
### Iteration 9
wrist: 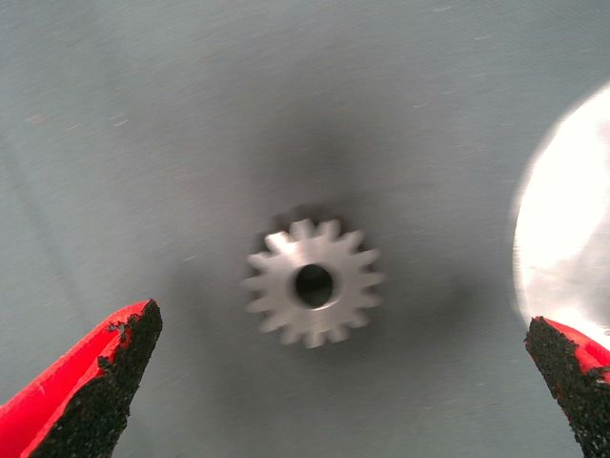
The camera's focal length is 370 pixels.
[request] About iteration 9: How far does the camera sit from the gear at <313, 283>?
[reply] Its depth is about 118 millimeters.

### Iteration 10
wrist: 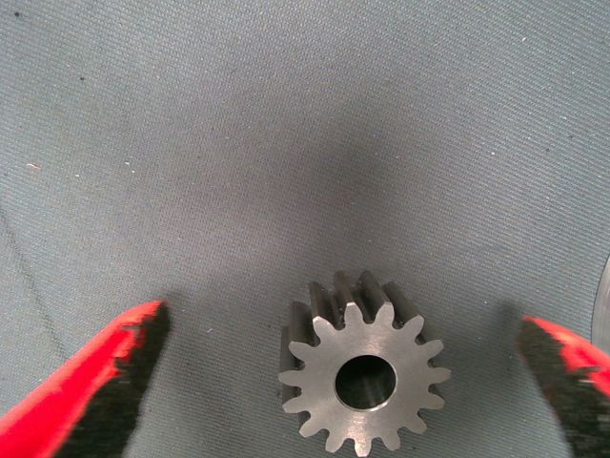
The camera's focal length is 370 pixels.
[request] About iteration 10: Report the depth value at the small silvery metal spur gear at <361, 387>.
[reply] Close to 93 millimeters.

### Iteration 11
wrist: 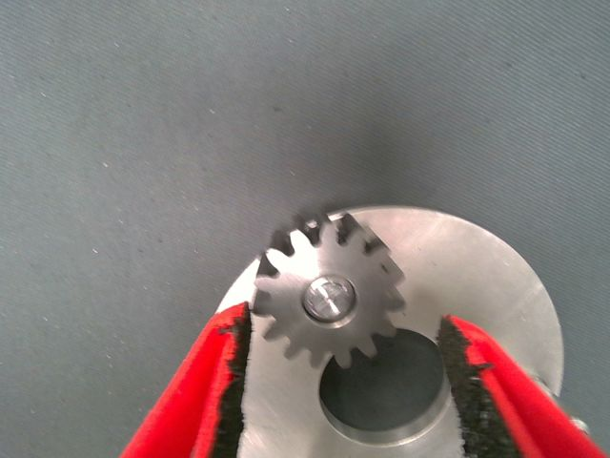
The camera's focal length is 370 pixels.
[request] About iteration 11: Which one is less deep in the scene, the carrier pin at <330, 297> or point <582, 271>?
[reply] Looks like the carrier pin at <330, 297>.

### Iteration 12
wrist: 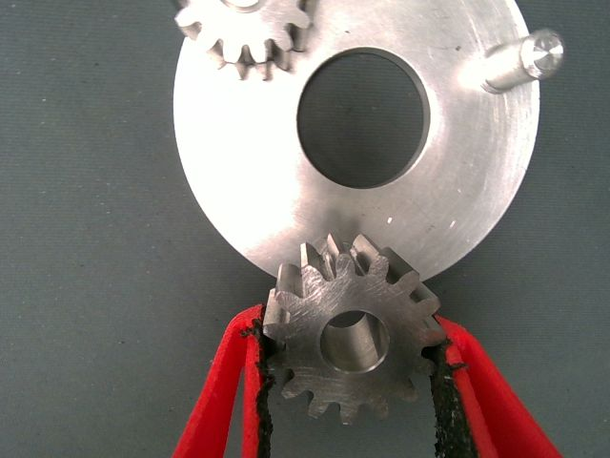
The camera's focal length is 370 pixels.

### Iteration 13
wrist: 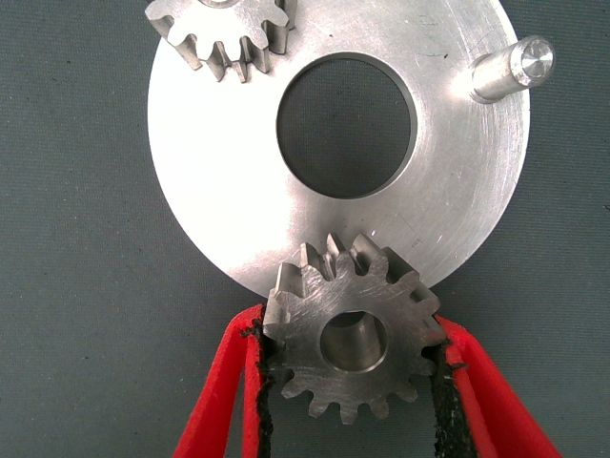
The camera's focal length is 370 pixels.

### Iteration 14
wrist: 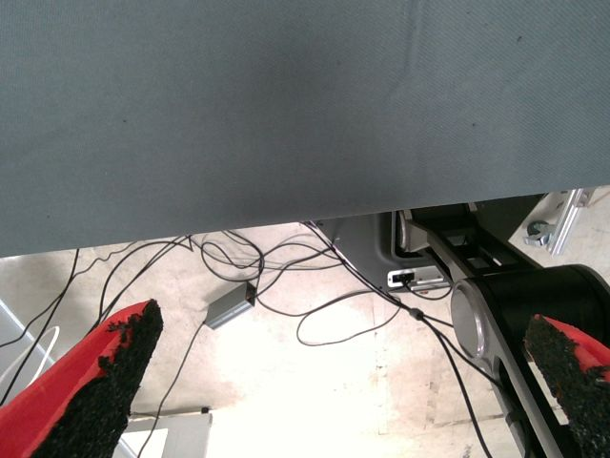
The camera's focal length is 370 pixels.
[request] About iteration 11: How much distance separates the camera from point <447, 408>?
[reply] Roughly 141 millimeters from the viewpoint.
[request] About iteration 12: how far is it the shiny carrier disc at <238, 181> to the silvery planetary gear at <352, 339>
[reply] Around 73 millimeters.
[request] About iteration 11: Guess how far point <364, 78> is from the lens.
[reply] Looks like 117 millimeters.
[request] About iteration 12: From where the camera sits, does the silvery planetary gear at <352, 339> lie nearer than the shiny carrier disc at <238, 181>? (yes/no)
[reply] Yes.
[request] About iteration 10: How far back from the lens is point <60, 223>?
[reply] Around 98 millimeters.
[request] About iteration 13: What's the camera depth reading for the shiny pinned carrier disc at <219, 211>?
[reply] Around 132 millimeters.
